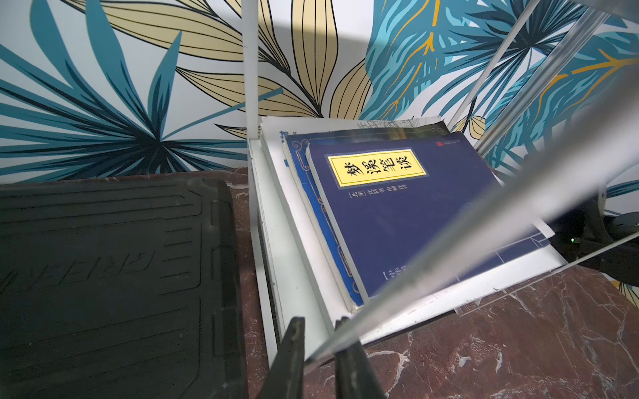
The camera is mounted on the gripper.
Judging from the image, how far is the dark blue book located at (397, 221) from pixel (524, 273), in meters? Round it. 0.12
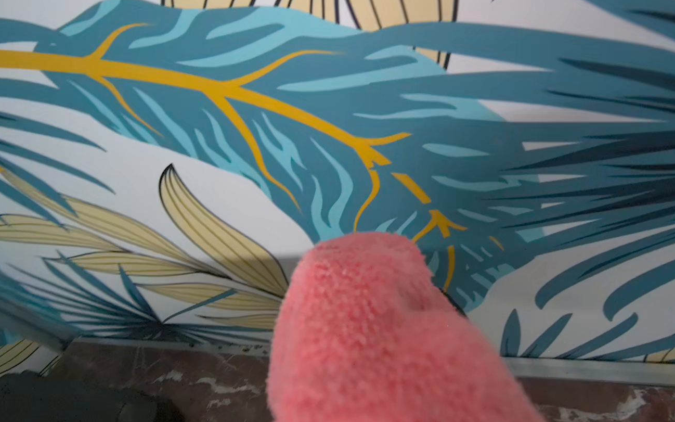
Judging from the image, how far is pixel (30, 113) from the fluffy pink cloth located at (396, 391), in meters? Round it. 0.38
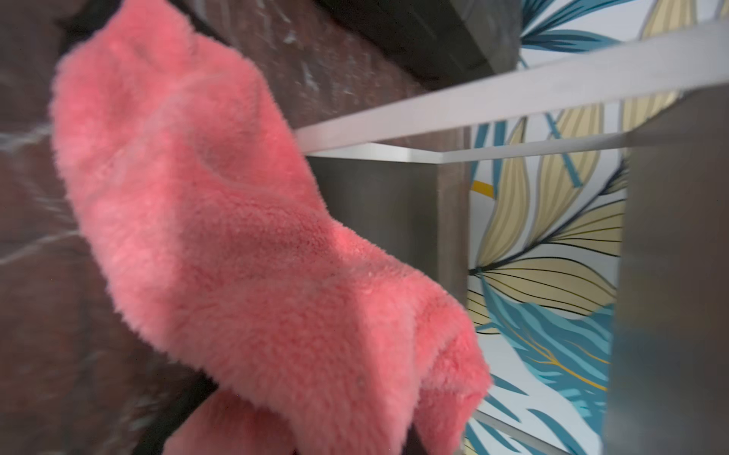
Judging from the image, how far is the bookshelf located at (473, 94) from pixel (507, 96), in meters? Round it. 0.01
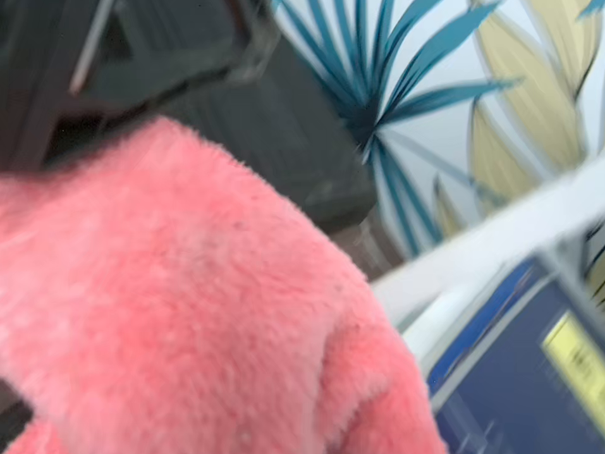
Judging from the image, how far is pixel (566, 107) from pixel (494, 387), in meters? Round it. 0.36
